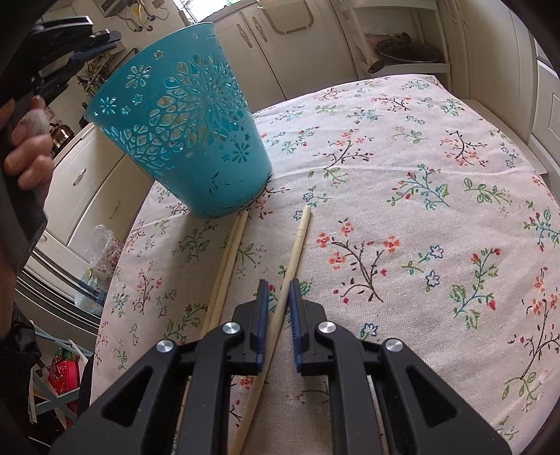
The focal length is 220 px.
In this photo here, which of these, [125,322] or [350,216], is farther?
[125,322]

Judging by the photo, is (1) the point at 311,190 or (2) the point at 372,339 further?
(1) the point at 311,190

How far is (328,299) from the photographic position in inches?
4.57

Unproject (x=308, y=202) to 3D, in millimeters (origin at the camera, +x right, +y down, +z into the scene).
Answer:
(22, -25, 165)

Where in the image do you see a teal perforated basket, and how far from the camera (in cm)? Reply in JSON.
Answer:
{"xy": [189, 140], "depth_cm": 13.1}

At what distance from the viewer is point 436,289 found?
0.091 meters

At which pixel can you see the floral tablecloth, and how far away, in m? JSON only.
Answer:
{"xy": [420, 210], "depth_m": 0.121}

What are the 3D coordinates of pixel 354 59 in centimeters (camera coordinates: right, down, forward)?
(32.3, -76.3, 66.2)

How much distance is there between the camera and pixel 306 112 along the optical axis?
10.18 inches

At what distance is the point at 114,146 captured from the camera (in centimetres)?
104.2

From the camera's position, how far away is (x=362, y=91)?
0.243m

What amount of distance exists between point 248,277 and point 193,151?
3.92 inches

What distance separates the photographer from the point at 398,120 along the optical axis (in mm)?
180

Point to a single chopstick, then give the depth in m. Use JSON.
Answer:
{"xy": [296, 252], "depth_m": 0.142}

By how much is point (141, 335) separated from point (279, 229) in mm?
159

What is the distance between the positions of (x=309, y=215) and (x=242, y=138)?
0.270ft

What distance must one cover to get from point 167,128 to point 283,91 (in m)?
0.960

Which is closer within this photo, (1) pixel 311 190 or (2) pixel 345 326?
(2) pixel 345 326

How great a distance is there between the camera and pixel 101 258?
72.8cm

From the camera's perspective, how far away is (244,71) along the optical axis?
0.775 m
